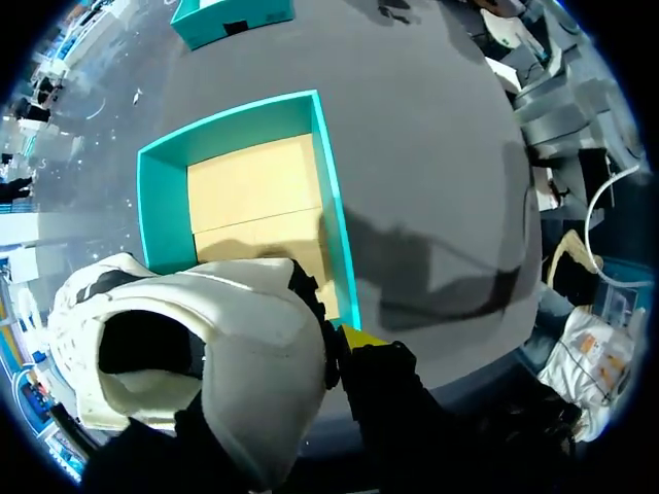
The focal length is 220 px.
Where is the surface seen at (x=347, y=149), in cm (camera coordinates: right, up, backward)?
(5.0, 17.8, -37.9)

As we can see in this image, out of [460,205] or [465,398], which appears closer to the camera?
[460,205]

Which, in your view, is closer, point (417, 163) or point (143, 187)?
point (143, 187)

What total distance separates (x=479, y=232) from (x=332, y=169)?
0.374m

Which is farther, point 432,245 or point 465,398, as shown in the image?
point 465,398

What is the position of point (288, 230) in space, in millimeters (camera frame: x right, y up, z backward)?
(-56, 27, -384)

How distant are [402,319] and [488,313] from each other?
256 mm

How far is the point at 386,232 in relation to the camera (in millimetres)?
392

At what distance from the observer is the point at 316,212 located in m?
0.381

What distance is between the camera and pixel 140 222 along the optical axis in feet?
0.817

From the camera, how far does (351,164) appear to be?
1.250 feet

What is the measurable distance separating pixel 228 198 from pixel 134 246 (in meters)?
0.301

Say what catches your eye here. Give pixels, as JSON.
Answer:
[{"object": "shoe", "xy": [238, 329]}]

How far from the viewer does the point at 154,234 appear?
276mm

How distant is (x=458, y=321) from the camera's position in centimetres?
40.9

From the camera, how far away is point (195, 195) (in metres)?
0.375

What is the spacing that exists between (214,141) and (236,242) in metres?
0.188

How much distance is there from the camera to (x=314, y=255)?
1.272 ft
